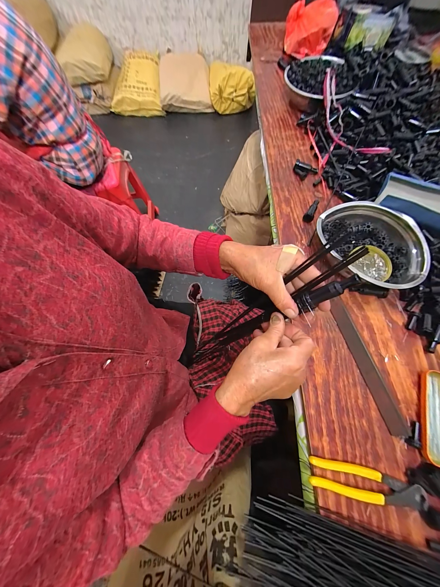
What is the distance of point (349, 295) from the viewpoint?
42.3 cm

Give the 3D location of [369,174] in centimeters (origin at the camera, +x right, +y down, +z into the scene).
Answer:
(39.2, -31.0, 51.5)

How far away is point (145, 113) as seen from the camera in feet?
6.69

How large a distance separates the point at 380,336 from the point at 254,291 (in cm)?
81.7

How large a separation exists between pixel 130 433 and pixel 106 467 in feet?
0.13

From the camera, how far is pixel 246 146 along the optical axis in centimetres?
95.5

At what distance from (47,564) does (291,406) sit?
1023 mm

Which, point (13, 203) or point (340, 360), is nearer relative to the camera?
point (13, 203)

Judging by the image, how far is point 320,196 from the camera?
0.53 m

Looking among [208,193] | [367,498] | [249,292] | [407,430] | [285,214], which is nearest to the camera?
[367,498]

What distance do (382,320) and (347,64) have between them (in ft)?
2.84

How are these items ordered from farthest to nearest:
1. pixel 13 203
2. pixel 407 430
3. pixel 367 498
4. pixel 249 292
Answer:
pixel 249 292 → pixel 407 430 → pixel 367 498 → pixel 13 203

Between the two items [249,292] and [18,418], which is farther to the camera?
[249,292]

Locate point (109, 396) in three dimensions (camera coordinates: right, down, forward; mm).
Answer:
(-113, 106, 202)

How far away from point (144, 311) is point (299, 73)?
0.89m

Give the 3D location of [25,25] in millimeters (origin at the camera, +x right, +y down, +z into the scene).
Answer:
(-574, -789, 581)

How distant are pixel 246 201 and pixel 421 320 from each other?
78.8cm

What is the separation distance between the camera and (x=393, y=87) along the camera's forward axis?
23.89 inches

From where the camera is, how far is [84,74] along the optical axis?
1.81 meters

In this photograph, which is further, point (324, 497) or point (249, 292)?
point (249, 292)

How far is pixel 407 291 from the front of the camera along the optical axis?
415 millimetres

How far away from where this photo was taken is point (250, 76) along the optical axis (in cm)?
190.4

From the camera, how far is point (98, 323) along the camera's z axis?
20.0cm
